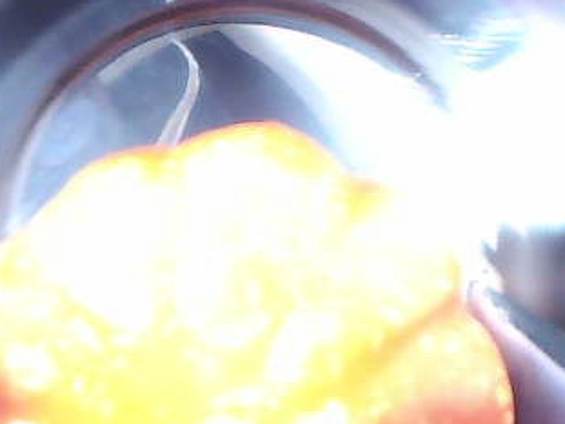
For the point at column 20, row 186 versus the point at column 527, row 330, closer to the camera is the point at column 527, row 330.
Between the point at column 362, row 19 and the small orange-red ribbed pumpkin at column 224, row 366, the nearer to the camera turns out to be the small orange-red ribbed pumpkin at column 224, row 366.
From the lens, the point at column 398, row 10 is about 21.7 cm away.
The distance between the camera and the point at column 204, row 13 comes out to 22.5 cm.
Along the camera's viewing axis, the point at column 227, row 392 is 10.2 cm out.
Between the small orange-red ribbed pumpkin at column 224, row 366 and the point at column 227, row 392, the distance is 0.3 cm.
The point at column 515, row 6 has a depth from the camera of 19.8 cm.
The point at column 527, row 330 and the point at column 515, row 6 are 10.4 cm apart.
